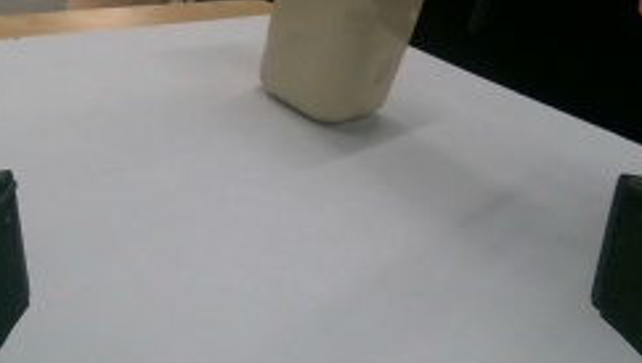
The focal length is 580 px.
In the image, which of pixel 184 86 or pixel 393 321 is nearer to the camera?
pixel 393 321

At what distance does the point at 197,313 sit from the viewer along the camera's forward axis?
22.9 cm

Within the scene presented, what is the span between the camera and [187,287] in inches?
9.43

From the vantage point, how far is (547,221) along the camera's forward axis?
0.384 metres

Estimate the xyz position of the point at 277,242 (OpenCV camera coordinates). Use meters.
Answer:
(-0.022, 0.030, 0.284)

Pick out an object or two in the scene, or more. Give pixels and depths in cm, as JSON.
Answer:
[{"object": "cup", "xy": [343, 30], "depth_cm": 37.7}]

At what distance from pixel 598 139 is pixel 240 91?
32.4 centimetres

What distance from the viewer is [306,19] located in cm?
38.6

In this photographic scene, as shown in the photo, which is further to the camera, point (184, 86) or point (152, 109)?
point (184, 86)

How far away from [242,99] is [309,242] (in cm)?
16.0

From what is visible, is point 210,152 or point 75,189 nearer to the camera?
point 75,189

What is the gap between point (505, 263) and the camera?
0.328 meters

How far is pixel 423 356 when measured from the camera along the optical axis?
24.8 centimetres

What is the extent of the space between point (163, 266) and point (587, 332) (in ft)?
0.677

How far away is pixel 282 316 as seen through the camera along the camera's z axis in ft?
0.796

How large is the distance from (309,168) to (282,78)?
0.089 meters

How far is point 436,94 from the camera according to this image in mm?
532

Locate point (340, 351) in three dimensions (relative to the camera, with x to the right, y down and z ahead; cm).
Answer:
(0.7, 6.9, 23.6)
